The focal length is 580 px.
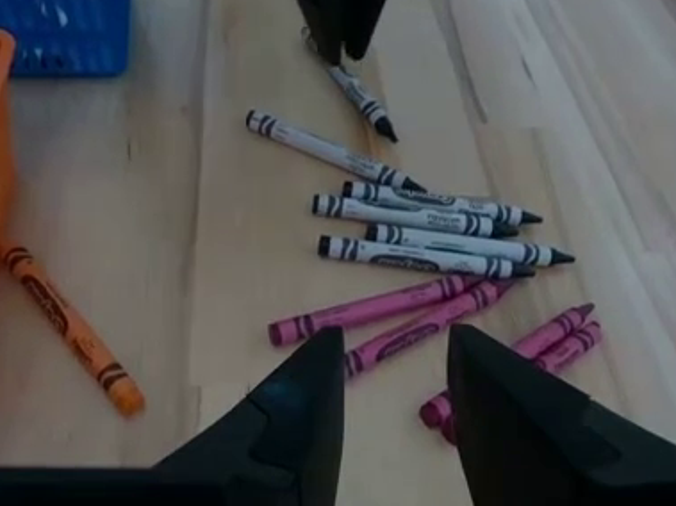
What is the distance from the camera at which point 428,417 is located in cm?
20.2

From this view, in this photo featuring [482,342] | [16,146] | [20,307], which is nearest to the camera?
[482,342]

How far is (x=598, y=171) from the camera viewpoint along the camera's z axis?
0.30 meters

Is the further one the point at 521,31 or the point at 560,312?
the point at 521,31

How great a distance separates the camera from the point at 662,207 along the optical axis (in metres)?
0.29

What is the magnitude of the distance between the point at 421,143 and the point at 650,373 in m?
0.14

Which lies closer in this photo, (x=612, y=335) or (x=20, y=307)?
(x=20, y=307)

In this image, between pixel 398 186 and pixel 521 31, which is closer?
pixel 398 186

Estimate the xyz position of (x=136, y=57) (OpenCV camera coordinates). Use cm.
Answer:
(-10.3, -9.9, 29.3)

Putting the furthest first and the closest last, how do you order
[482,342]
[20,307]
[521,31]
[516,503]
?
[521,31]
[20,307]
[482,342]
[516,503]

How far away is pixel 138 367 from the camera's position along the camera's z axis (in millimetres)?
199

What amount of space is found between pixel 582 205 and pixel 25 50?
0.878 ft

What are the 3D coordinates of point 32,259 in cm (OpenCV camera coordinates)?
(-11.2, 0.2, 21.2)

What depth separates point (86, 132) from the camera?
258 millimetres

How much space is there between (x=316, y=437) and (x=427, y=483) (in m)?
0.14

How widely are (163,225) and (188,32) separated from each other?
13.2 centimetres

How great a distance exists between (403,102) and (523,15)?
5.40 inches

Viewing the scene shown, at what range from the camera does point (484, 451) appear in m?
0.08

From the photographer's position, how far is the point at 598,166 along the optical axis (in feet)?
0.99

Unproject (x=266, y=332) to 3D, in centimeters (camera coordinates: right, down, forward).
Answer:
(-2.6, 2.9, 21.5)

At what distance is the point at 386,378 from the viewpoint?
0.21 metres

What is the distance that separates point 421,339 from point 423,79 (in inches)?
6.37

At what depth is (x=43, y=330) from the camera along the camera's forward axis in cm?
20.1
